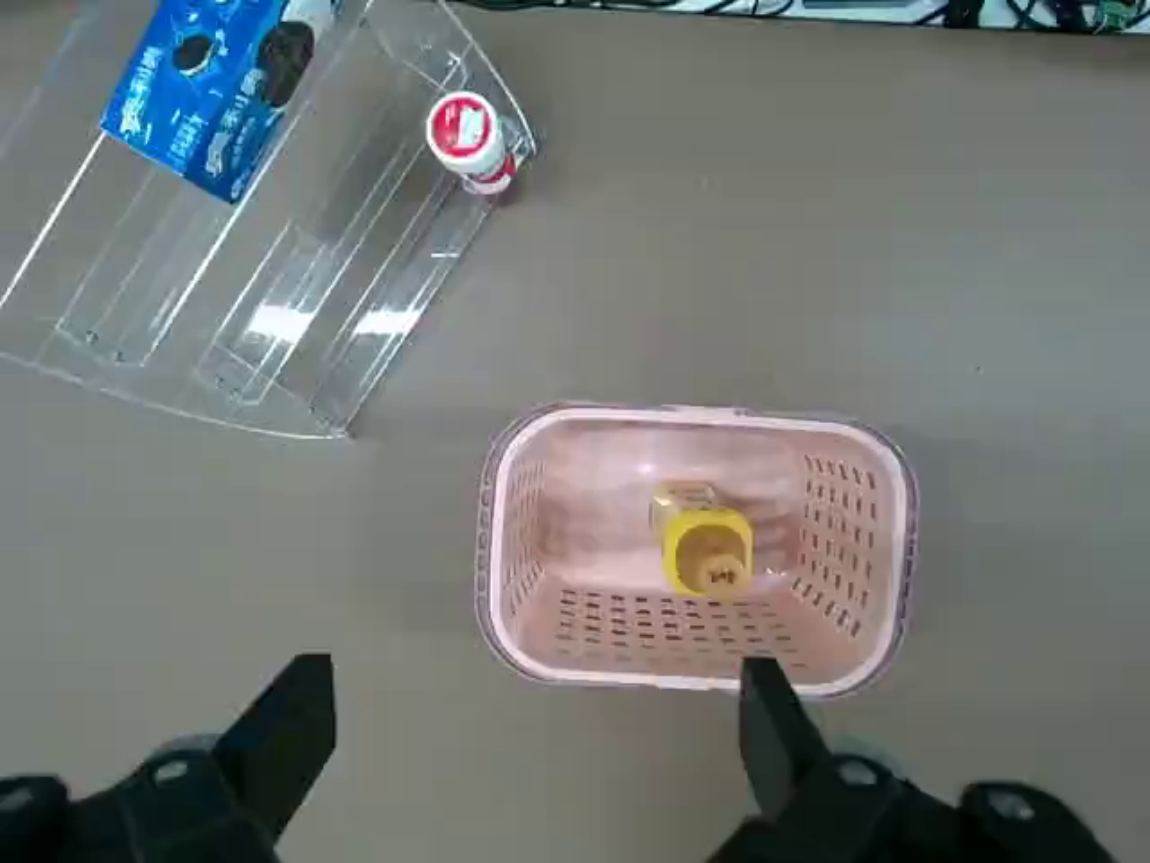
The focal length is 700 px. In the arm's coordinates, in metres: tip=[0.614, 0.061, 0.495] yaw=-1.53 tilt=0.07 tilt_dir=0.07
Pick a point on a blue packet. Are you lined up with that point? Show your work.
Blue packet: pixel (212, 72)
Going straight down, the gripper lands at: (579, 466)
Error right in the image ≈ -0.194 m
Error up in the image ≈ 0.241 m
Image right, in the arm's axes = (cos(yaw), sin(yaw)) = (cos(-1.53), sin(-1.53)) = (0.041, -0.999)
Image up, in the arm's axes = (-sin(yaw), cos(yaw)) = (0.999, 0.041)
Move = error right × image right + error up × image up = -0.194 × (0.041, -0.999) + 0.241 × (0.999, 0.041) = (0.233, 0.204) m
Target = tip + move = (0.614, 0.061) + (0.233, 0.204) = (0.847, 0.265) m
Distance to move = √(0.233² + 0.204²) = 0.310 m
Lined up (within 0.02 m)? 0.310 ≥ 0.02, so no
